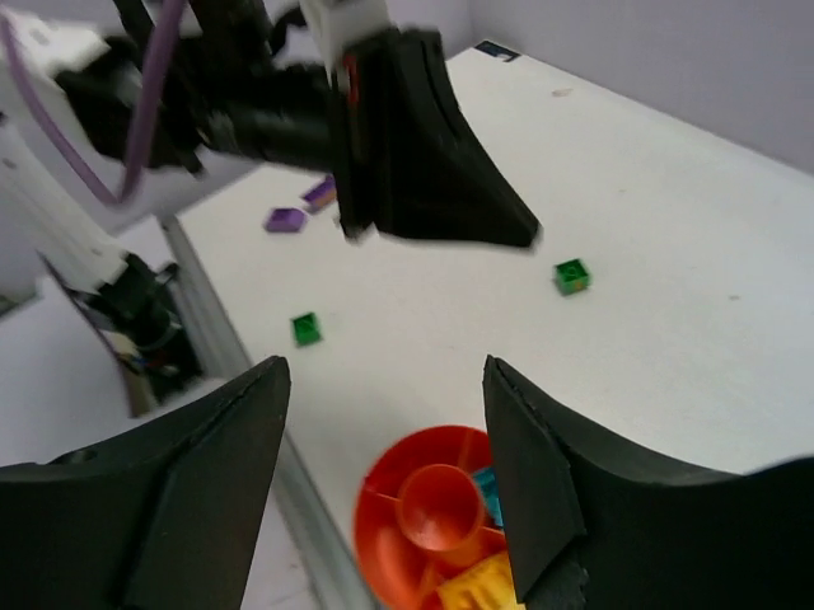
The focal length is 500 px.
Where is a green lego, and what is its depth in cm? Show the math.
Pixel: (572, 278)
Edges: (556, 282), (587, 271)
Size in pixels = √((587 - 556)² + (282 - 271)²) = 33 px
Actual size ≈ 3.9 cm
Depth = focal length × actual size / size in pixels = 500 × 3.9 / 33 = 59.1 cm
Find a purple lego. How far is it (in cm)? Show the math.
Pixel: (286, 219)
Edges: (267, 220), (305, 220)
Size in pixels = 305 - 267 = 38 px
Actual size ≈ 5.9 cm
Depth = focal length × actual size / size in pixels = 500 × 5.9 / 38 = 77.6 cm
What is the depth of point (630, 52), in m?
0.742
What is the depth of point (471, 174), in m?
0.246
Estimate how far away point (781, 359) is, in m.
0.483
